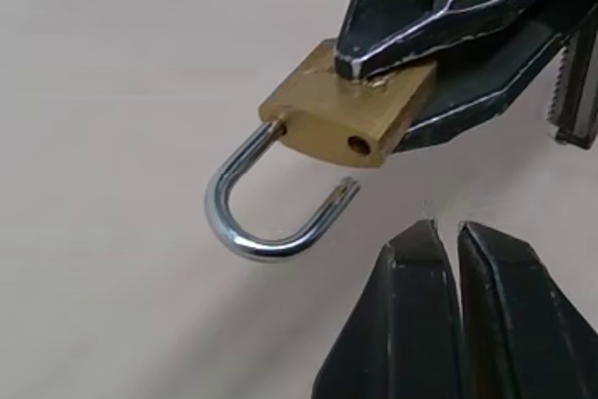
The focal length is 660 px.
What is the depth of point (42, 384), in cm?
19.6
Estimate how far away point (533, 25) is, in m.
0.124
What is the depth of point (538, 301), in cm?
7.5
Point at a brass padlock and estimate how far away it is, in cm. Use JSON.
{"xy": [339, 121], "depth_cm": 10.1}
